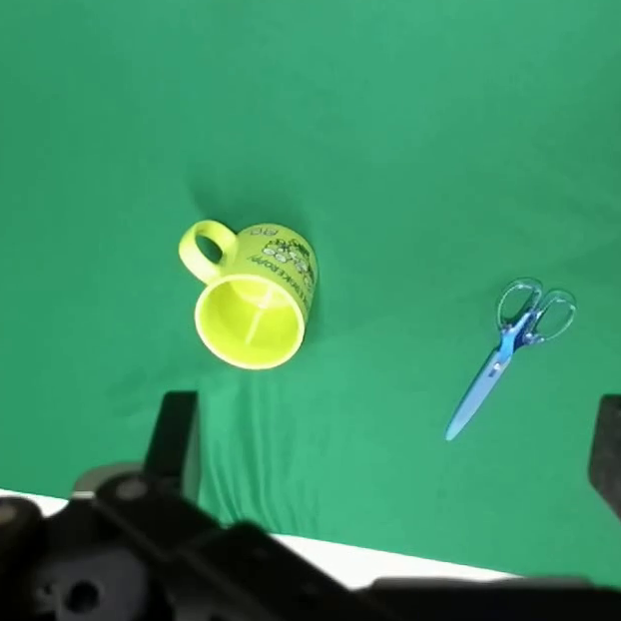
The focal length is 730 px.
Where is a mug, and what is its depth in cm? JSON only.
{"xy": [262, 277], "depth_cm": 56.7}
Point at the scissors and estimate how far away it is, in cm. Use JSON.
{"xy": [550, 304], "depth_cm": 61.5}
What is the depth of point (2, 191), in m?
0.661
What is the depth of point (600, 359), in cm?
63.5
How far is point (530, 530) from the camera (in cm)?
75.9
